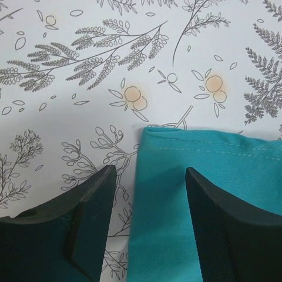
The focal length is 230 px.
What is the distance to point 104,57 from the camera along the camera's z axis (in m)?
0.15

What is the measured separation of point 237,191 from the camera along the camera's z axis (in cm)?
15.8

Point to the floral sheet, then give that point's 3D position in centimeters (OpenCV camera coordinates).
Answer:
(86,88), at (-3.5, -3.4, 15.0)

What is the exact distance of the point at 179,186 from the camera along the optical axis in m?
0.16

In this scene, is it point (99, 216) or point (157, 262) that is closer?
point (99, 216)

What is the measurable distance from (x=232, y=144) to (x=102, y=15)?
121 mm

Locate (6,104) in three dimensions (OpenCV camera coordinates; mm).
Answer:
(-83, -22, 145)

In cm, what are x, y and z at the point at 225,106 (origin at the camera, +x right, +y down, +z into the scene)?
(6.0, -2.5, 16.1)

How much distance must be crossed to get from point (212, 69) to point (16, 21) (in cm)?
12.9

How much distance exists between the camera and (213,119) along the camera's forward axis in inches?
6.31

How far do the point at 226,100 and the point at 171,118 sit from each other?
0.139 ft

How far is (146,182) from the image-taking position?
15.5 centimetres

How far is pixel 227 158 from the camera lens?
0.514ft

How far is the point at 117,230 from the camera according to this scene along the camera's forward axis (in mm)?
156

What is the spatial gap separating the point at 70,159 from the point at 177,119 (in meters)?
0.07

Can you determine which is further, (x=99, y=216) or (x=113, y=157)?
(x=113, y=157)

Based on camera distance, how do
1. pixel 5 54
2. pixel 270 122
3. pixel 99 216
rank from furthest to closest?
pixel 270 122 → pixel 5 54 → pixel 99 216

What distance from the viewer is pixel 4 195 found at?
0.15 metres

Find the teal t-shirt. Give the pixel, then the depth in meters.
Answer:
[250, 170], 0.157 meters
